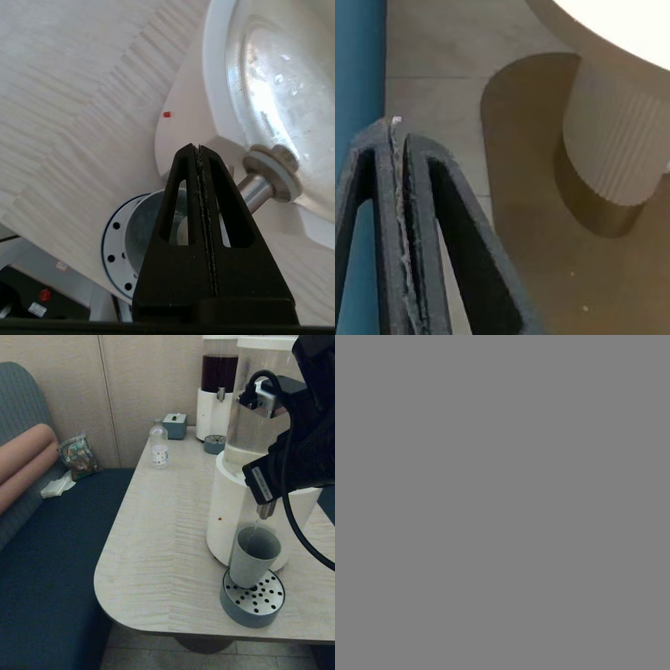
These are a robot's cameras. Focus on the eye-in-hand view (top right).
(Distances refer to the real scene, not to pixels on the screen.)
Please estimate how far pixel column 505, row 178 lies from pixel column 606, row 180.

0.21m

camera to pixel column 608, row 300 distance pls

1.17m

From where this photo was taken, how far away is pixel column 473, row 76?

1.50m

